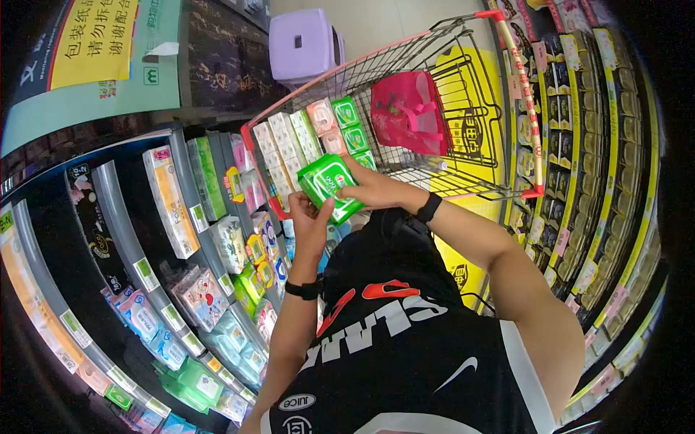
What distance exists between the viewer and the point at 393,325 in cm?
25.6

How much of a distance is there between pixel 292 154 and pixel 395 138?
368 mm

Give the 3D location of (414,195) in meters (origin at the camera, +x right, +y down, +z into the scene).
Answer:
(0.133, -0.021, 0.359)

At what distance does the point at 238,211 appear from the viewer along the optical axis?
799mm

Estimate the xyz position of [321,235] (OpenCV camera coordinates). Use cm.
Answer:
(-2.5, 5.1, 39.3)

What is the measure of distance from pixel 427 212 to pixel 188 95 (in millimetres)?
624

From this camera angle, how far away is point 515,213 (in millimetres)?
1020

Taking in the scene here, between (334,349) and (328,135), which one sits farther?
(328,135)

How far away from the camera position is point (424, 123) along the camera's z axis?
66.8 cm

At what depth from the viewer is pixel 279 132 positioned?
66.9 centimetres

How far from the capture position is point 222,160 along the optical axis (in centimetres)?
73.3

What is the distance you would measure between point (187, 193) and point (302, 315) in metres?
0.452

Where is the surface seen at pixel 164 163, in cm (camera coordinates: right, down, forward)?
(-44.4, -11.3, 44.3)

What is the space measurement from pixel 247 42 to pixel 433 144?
849 mm

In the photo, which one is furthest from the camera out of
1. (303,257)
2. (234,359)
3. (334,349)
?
(234,359)

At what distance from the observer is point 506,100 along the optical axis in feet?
2.990

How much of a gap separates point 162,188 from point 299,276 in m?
0.414

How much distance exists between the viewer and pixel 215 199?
2.413 ft

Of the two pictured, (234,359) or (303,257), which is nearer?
(303,257)

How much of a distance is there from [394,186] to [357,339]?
24.9cm

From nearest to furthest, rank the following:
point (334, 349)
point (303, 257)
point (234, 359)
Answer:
point (334, 349) < point (303, 257) < point (234, 359)

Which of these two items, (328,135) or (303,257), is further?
(328,135)

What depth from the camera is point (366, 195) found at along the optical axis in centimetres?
36.7
